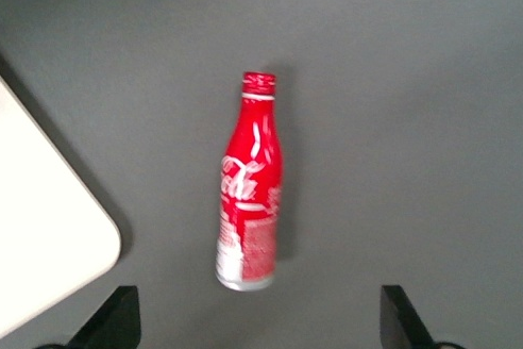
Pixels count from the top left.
- Okay, and how long is the bottle? Use a full sentence.
- The estimated length of the bottle is 18.5 cm.
- gripper aperture needed for the bottle? Use a full sentence.
- The breadth of the bottle is about 5.0 cm.
- Tell me the distance between the bottle @ (251, 199) and the tray @ (32, 248). Use a full sentence.
- The estimated distance from the tray to the bottle is 22.6 cm.
- Which is nearer to us in this shot, the bottle or the tray? Use a full sentence.
- Between the tray and the bottle, the nearer to the camera turns out to be the bottle.
